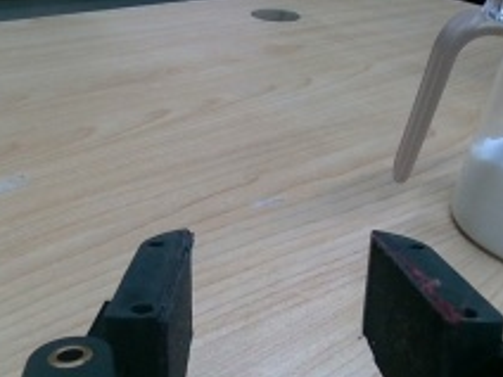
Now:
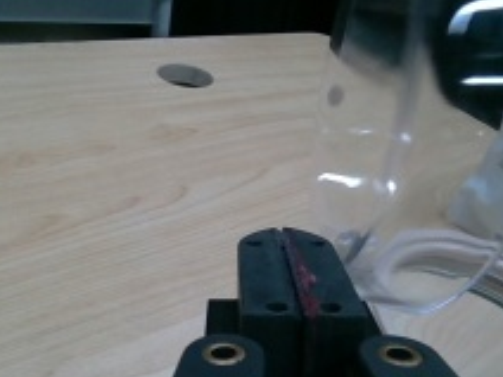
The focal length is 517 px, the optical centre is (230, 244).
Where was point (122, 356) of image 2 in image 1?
[305, 169]
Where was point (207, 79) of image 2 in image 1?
[294, 15]
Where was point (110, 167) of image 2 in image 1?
[241, 71]
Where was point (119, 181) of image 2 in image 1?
[253, 78]
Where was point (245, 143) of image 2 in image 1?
[345, 51]
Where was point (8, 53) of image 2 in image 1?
[125, 12]
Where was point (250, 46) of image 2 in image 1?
out of view
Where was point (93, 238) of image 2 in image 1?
[250, 109]
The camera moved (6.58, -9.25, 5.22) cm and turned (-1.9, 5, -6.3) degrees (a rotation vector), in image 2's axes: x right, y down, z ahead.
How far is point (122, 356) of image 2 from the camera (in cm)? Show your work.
In image 1: (305, 169)
Lens distortion: small
Without the rotation = (305, 169) rotated by (1.9, -5, 6.3) degrees = (268, 158)
Shift in y = 158 - 356 = -198 px
Pixels from centre = 158 - 244 = -86 px
Depth = (focal length * move down - pixels from centre * move ahead) / shift = (517 * (-9.25) - (-86) * 5.22) / (-198) = (-4782.25 - (-448.92)) / (-198) = -4333.33 / (-198) = 21.9 cm
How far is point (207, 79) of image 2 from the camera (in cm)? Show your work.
In image 1: (294, 15)
Lens distortion: small
Without the rotation = (294, 15) rotated by (1.9, -5, 6.3) degrees = (275, 2)
Shift in y = 2 - 79 = -77 px
Pixels from centre = 2 - 244 = -242 px
Depth = (focal length * move down - pixels from centre * move ahead) / shift = (517 * (-9.25) - (-242) * 5.22) / (-77) = (-4782.25 - (-1263.24)) / (-77) = -3519.01 / (-77) = 45.7 cm
